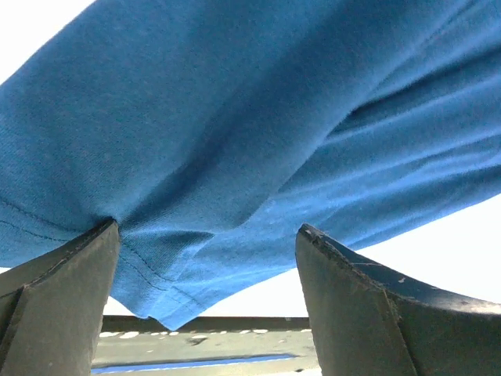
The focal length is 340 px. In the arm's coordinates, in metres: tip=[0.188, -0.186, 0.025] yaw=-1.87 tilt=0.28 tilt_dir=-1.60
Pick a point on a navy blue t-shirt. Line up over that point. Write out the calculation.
Navy blue t-shirt: pixel (242, 117)
Spot straight below the gripper: (202, 231)
Gap right in the image: about 0.017 m
Gap up in the image: about 0.050 m
Image right, in the arm's axes = (cos(yaw), sin(yaw)) = (cos(-1.87), sin(-1.87)) = (-0.295, -0.956)
Image up, in the arm's axes = (-sin(yaw), cos(yaw)) = (0.956, -0.295)
Move = gap right * image right + gap up * image up = 0.017 * (-0.295, -0.956) + 0.050 * (0.956, -0.295) = (0.043, -0.031) m
Goal = tip + move = (0.188, -0.186) + (0.043, -0.031) = (0.231, -0.217) m
Distance to move = sqrt(0.043^2 + (-0.031)^2) = 0.053 m
Lined up before moving (within 0.02 m)? 0.053 >= 0.02, so no
